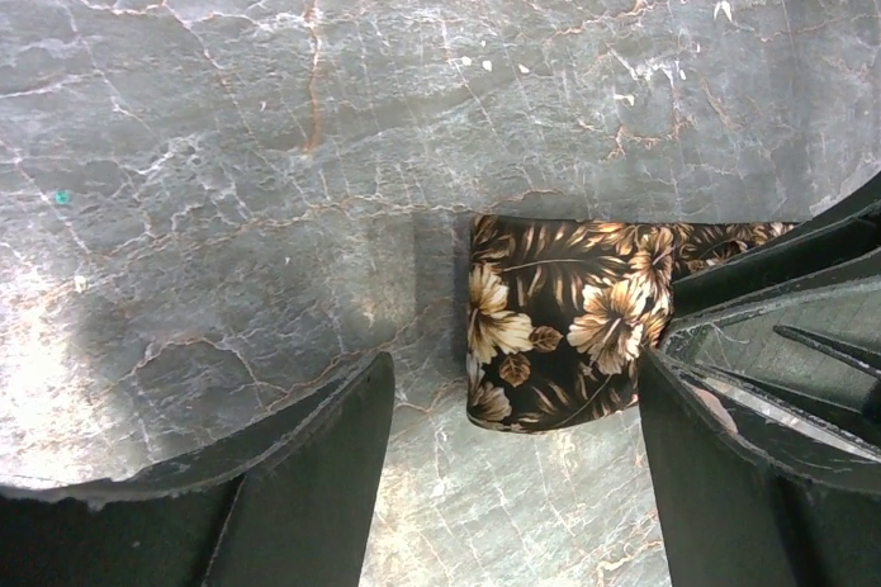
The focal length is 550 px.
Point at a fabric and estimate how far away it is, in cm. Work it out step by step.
Location: (569, 294)
Edge pixels: (626, 408), (631, 224)
Size in pixels = √((631 - 626)² + (408 - 224)²) = 184 px
Real size ≈ 5.2 cm
Depth = focal length × real size / size in pixels = 550 × 5.2 / 184 = 15.5 cm
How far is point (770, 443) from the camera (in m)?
0.084
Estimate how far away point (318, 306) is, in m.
0.146
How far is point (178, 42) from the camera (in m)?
0.126
